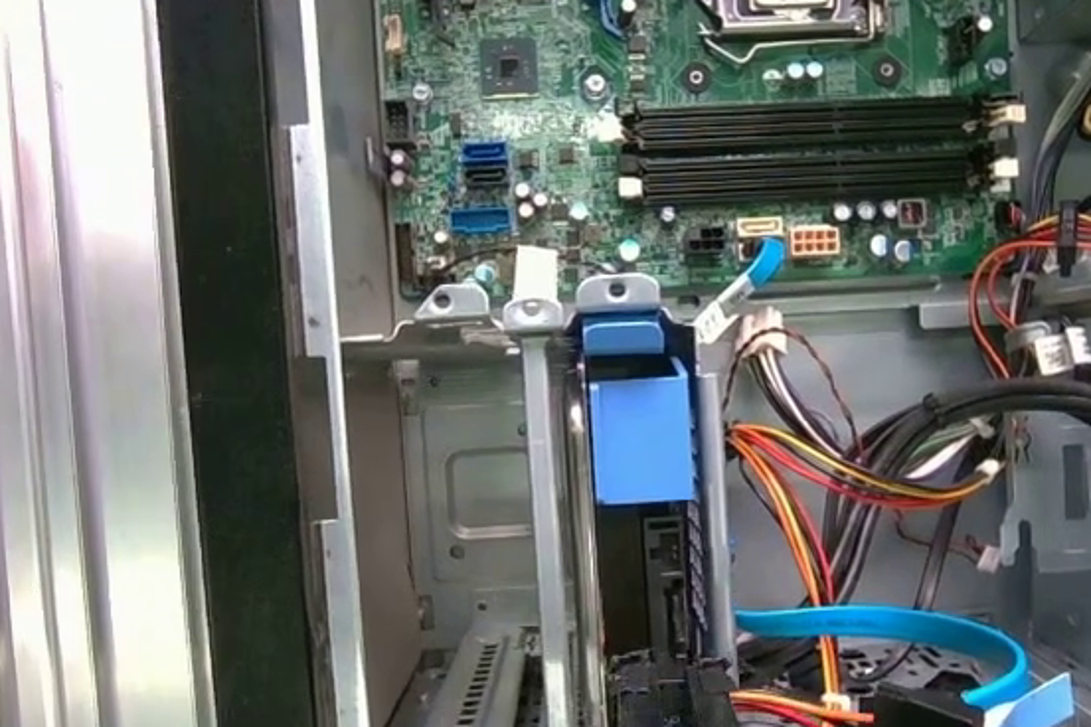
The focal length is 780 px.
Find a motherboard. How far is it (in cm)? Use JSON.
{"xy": [655, 93], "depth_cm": 30.4}
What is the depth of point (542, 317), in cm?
16.3
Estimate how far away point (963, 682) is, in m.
0.286
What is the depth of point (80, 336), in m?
0.315
